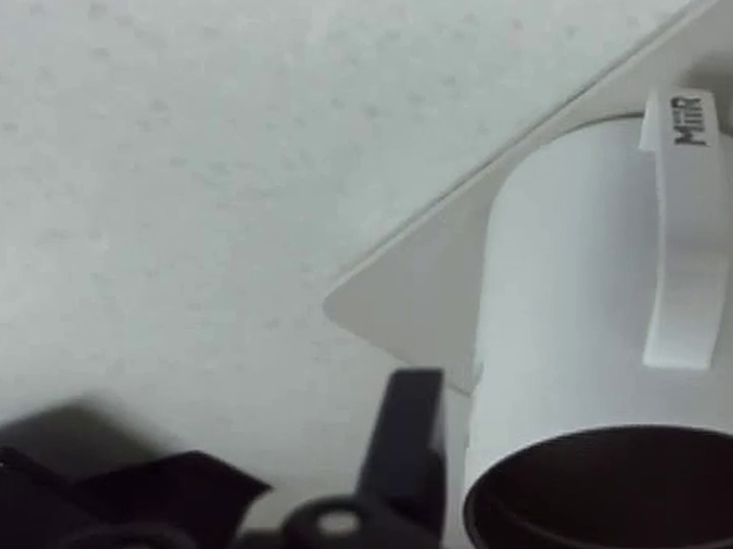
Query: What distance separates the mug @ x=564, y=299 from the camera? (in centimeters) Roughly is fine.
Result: Its depth is about 25 centimeters.
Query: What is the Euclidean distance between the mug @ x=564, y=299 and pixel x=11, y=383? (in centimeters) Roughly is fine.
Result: Just about 29 centimeters.
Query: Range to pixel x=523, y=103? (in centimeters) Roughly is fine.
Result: Roughly 32 centimeters.
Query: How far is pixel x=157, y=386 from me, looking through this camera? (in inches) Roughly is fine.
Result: 18 inches.
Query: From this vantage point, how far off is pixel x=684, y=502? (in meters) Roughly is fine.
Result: Around 0.29 meters.
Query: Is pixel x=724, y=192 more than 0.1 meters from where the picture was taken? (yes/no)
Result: yes
